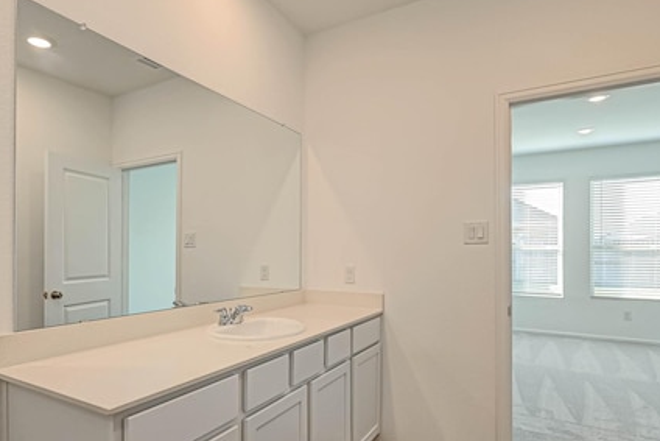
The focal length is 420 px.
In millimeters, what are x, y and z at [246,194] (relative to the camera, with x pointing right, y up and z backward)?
(-497, 149, -2406)

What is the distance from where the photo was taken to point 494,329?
7.33ft

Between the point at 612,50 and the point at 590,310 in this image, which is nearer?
the point at 612,50

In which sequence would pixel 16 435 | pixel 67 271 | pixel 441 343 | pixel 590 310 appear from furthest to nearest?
pixel 590 310
pixel 441 343
pixel 67 271
pixel 16 435

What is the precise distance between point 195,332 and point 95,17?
130 cm

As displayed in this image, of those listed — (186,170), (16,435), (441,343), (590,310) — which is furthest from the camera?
(590,310)

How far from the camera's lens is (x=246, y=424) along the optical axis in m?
1.36

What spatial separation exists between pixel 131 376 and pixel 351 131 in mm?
1971

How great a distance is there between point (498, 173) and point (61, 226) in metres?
2.04

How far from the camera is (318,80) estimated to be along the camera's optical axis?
2.82 metres

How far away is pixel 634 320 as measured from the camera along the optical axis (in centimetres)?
558

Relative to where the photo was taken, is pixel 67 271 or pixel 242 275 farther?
pixel 242 275

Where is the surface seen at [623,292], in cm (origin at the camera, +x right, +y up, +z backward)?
(375, -95, -569)

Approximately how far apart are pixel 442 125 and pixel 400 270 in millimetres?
856

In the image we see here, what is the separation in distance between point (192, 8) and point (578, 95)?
1905 millimetres

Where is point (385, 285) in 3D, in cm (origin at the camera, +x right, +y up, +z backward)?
(32, -40, -253)

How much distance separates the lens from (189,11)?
1933 millimetres

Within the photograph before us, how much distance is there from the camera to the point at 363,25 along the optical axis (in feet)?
8.84

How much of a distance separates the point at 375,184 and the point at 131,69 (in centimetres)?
148

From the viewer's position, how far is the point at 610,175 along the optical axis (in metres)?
5.77

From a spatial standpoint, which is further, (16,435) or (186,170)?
(186,170)

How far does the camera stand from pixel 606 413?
10.3ft

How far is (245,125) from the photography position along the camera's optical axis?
2.34 meters
